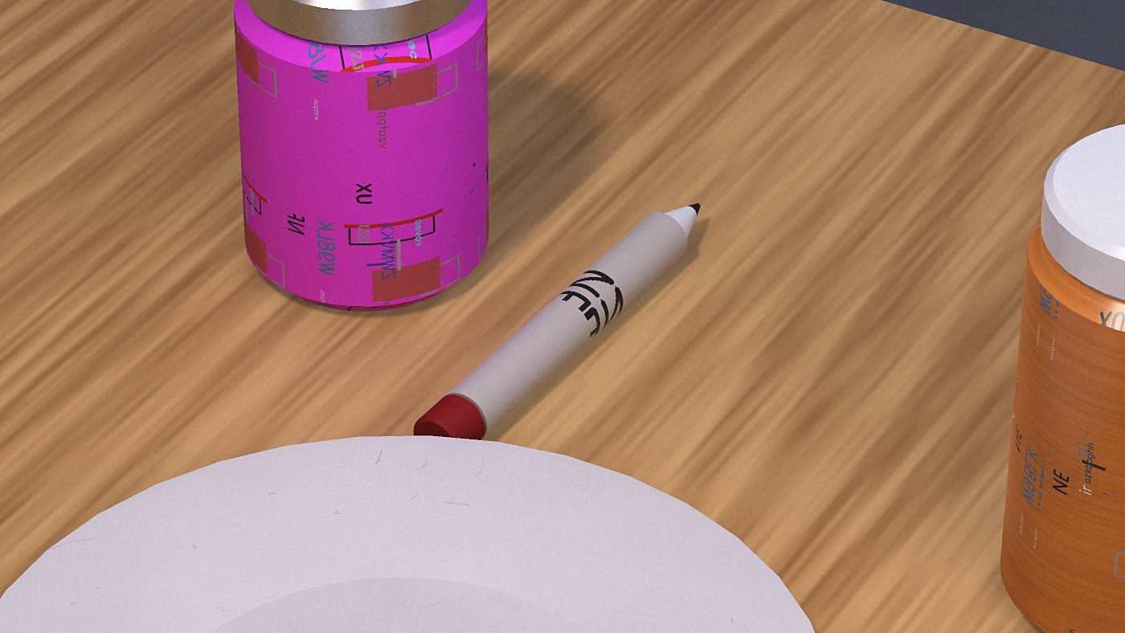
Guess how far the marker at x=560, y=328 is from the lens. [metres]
Approximately 1.135 meters

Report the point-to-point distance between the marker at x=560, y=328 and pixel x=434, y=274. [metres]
Approximately 0.045 meters

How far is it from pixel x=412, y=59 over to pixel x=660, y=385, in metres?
Approximately 0.114 meters

